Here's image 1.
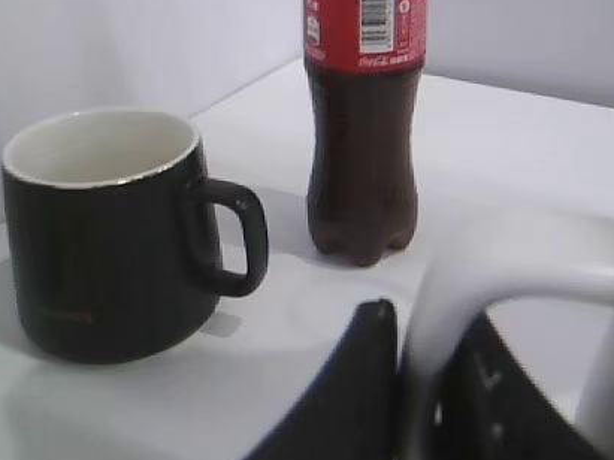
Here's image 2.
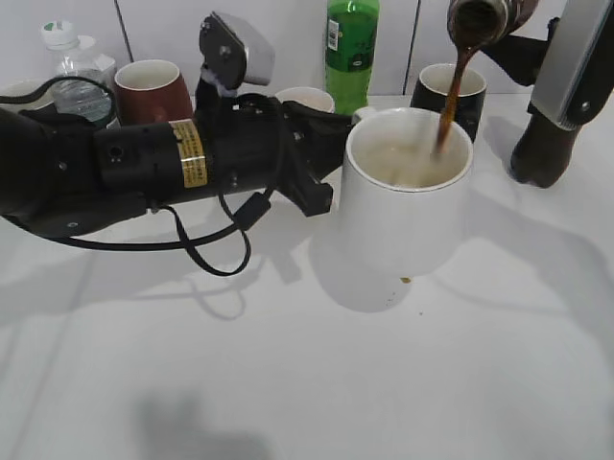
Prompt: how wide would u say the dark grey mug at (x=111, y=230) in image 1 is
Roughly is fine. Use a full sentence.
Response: The span of the dark grey mug at (x=111, y=230) in image 1 from edge to edge is 11 cm.

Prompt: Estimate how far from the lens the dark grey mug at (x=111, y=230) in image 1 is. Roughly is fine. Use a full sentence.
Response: The dark grey mug at (x=111, y=230) in image 1 is at a depth of 30 cm.

